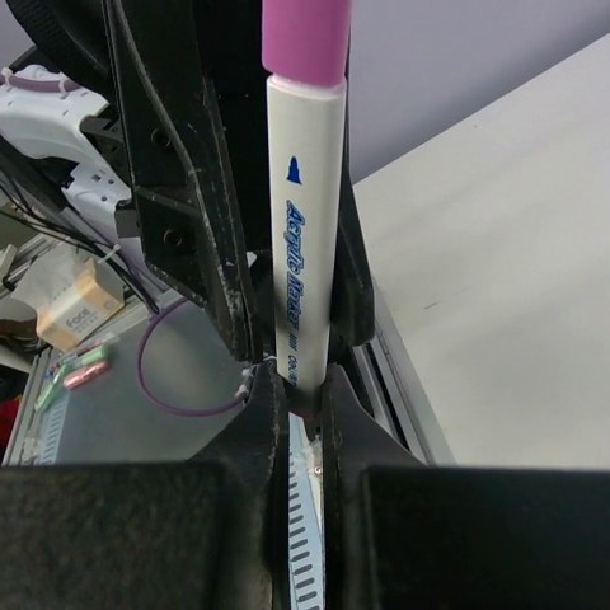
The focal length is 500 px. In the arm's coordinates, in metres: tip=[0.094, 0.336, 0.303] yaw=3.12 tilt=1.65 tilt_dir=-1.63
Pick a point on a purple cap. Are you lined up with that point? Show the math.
Purple cap: at (304, 31)
Going straight down, the gripper lands at: (308, 375)
Error right in the picture ≈ 0.047 m
Error up in the picture ≈ -0.011 m (measured in the arm's xy plane; from this camera angle, the point appears above the landing spot)
Picture right, in the arm's axes = (cos(yaw), sin(yaw)) = (cos(3.12), sin(3.12)) = (-1.000, 0.022)
Picture up, in the arm's axes = (-sin(yaw), cos(yaw)) = (-0.022, -1.000)
Move = error right × picture right + error up × picture up = 0.047 × (-1.000, 0.022) + (-0.011) × (-0.022, -1.000) = (-0.047, 0.012) m
Goal = tip + move = (0.094, 0.336) + (-0.047, 0.012) = (0.047, 0.348) m
Length of the move = √((-0.047)² + 0.012²) = 0.049 m
Lined up (within 0.02 m)? 0.049 ≥ 0.02, so no
